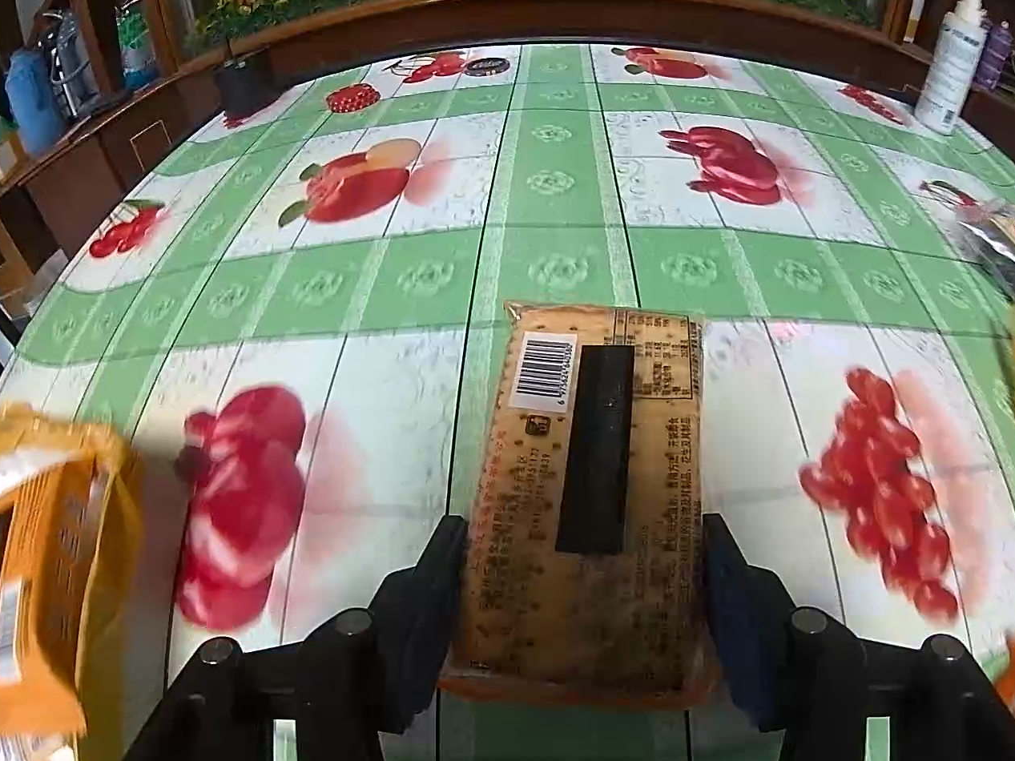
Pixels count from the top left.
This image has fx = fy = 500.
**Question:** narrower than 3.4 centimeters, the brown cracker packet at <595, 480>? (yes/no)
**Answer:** no

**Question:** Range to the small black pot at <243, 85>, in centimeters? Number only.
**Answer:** 29.3

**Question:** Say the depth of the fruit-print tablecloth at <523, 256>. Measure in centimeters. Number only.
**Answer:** 18.7

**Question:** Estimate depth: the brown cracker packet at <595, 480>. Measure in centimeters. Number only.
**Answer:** 11.7

